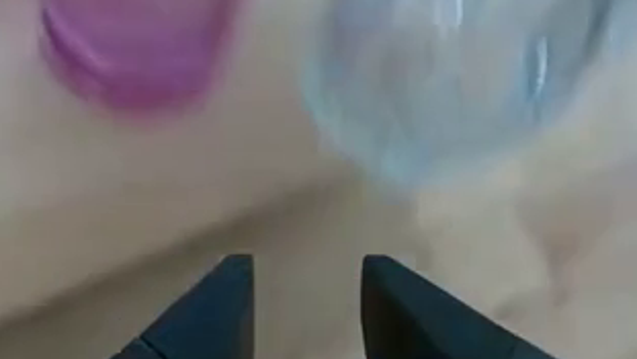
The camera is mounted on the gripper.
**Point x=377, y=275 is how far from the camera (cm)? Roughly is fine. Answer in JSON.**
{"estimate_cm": 10}

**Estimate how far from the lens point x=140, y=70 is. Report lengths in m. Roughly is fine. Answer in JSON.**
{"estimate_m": 0.21}

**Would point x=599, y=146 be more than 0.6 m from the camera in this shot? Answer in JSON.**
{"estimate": false}

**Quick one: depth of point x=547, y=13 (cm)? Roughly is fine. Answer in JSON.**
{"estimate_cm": 15}

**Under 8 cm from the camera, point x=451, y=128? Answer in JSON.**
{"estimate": false}

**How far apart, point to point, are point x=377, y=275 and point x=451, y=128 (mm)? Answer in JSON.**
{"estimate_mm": 68}

